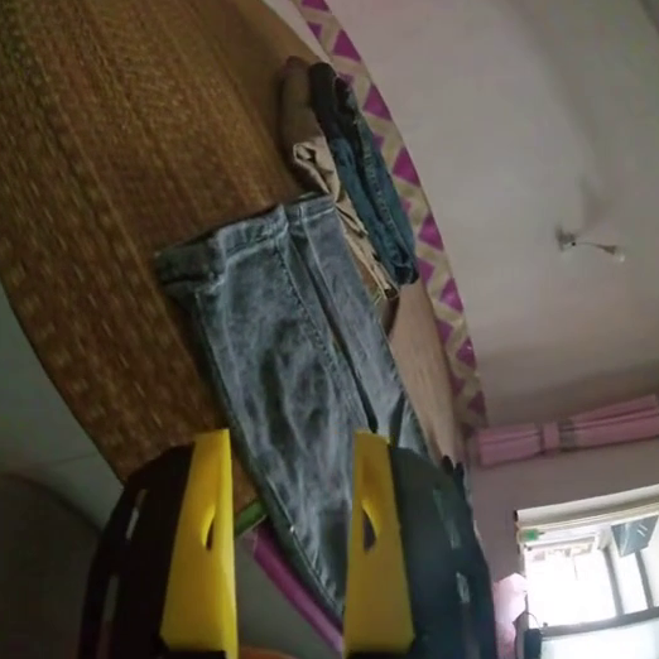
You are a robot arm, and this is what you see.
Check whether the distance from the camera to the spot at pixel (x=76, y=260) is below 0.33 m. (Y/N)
Y
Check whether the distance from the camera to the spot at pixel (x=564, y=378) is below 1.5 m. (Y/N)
N
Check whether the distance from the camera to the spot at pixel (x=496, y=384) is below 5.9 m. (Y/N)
Y
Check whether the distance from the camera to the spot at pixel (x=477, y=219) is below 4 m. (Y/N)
Y
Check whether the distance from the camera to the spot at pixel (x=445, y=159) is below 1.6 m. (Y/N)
N
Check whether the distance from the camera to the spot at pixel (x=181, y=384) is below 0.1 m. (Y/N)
N
